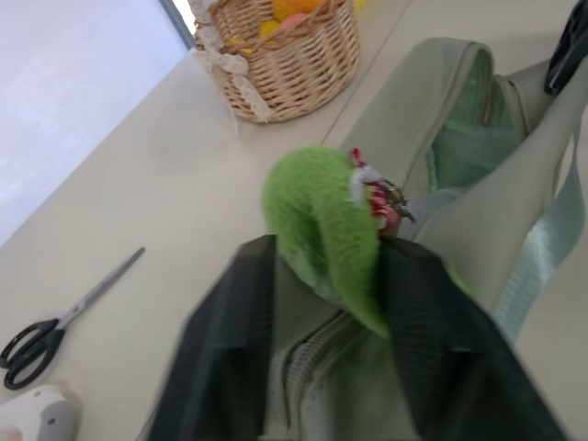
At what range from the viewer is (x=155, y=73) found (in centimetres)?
83.6

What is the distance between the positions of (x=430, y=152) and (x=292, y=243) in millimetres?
96

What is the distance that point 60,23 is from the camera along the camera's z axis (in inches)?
26.08

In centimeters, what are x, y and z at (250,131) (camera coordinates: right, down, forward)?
(-5.4, -11.1, 45.0)

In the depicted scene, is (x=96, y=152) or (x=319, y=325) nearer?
(x=319, y=325)

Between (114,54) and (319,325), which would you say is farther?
(114,54)

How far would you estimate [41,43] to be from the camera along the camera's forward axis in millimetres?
645

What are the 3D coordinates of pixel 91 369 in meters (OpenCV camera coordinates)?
(-0.181, 0.133, 0.321)

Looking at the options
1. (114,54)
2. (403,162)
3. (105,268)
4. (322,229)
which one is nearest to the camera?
(322,229)

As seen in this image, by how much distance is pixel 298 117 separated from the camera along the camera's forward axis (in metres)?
0.434

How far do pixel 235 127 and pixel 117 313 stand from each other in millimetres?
256

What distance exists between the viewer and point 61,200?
0.507 metres

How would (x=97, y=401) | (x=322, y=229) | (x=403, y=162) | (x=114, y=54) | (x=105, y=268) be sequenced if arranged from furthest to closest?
(x=114, y=54) > (x=105, y=268) > (x=97, y=401) > (x=403, y=162) > (x=322, y=229)

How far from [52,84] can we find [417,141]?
0.755 m

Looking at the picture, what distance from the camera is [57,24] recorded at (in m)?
0.659

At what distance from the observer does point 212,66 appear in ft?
1.243

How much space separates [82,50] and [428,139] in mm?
779

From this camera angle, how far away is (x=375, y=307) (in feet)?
0.316

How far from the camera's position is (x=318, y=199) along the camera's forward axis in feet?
0.307

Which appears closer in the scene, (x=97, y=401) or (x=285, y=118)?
(x=97, y=401)

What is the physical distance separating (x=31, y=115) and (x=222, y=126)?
0.428m

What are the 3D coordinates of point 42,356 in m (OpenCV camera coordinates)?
(-0.244, 0.132, 0.349)

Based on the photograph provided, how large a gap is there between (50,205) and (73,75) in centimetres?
32.8
